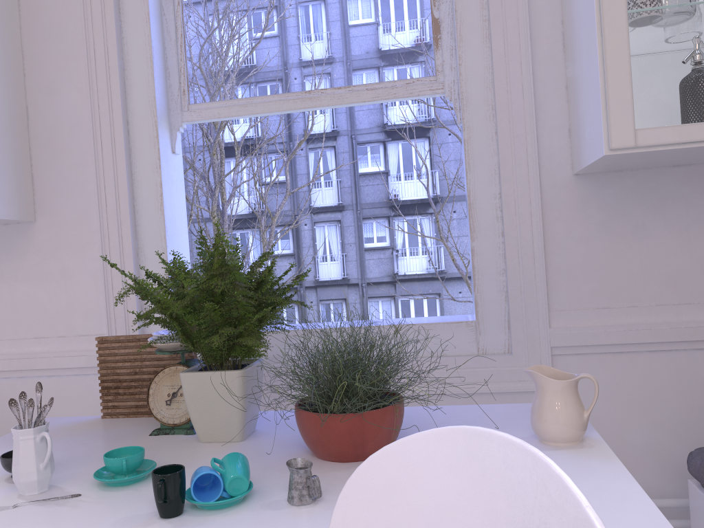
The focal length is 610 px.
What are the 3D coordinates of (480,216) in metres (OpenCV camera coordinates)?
(0.41, -0.15, 1.92)

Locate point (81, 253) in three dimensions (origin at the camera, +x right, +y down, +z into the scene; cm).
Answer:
(-93, -4, 210)

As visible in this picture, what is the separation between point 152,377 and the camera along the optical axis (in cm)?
159

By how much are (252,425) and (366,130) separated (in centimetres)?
412

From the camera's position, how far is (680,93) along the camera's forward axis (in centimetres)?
142

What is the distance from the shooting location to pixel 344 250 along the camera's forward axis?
5.35 m

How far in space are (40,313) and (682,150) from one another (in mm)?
2048

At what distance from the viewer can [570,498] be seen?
543 mm

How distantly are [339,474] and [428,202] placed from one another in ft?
13.8

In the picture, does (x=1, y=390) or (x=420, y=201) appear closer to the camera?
(x=1, y=390)

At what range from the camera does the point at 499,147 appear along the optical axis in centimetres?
187

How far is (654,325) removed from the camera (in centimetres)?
179

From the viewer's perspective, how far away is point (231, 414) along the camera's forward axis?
55.8 inches

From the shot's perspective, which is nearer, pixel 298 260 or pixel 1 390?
pixel 1 390

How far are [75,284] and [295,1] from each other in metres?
1.24

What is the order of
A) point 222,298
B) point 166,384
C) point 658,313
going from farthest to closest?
1. point 658,313
2. point 166,384
3. point 222,298

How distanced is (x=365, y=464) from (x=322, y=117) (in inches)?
191

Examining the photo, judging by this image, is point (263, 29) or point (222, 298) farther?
point (263, 29)

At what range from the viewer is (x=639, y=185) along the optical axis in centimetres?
181

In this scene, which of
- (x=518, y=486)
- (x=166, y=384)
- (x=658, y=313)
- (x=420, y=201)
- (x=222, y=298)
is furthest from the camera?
(x=420, y=201)

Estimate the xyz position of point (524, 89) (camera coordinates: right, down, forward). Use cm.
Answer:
(52, -53, 184)

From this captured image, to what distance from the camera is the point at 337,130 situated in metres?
5.33

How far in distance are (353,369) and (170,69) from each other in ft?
4.70
